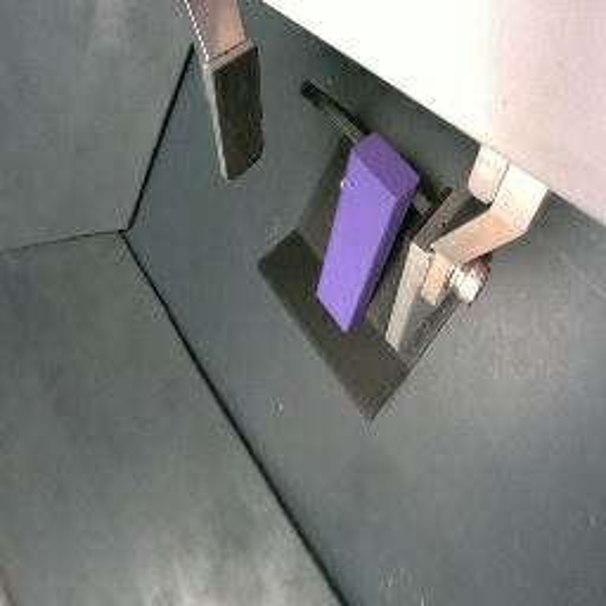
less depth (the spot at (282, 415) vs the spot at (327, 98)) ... the spot at (327, 98)
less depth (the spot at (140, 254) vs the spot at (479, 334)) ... the spot at (479, 334)
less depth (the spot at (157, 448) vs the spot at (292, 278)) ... the spot at (292, 278)
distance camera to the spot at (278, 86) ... 30.1 cm
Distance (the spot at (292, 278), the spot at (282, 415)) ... 10.0 cm
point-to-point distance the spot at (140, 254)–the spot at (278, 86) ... 21.4 cm
